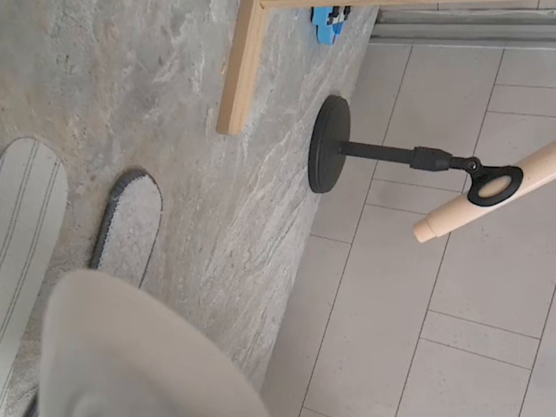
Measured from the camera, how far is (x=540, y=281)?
696 millimetres

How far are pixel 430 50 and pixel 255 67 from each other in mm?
473

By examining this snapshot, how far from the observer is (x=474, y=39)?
0.817m

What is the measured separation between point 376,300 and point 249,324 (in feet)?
0.771

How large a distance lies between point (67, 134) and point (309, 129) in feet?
1.290

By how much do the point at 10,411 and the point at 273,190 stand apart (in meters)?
0.361

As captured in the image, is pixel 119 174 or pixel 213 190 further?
pixel 213 190

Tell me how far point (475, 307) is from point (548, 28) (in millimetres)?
359

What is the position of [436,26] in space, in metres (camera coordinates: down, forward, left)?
(-0.233, 0.825, -0.213)

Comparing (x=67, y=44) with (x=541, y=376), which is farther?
(x=541, y=376)

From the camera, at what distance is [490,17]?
0.801 meters

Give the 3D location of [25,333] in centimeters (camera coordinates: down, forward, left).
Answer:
(6.7, 26.5, 14.6)

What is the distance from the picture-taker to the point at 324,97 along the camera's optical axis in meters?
0.663

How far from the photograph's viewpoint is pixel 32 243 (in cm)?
25.9

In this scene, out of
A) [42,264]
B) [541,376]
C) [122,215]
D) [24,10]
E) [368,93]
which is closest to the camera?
[24,10]

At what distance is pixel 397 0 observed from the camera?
0.406m

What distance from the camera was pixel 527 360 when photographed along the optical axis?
66.7cm

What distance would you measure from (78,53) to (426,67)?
0.656 meters

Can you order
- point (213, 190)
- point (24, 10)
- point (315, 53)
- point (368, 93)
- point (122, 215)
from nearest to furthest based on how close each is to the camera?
point (24, 10)
point (122, 215)
point (213, 190)
point (315, 53)
point (368, 93)

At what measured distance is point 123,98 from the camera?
317 mm

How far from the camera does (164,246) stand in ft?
1.259

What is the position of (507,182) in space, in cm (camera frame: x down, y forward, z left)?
(-1.9, 61.4, -24.1)
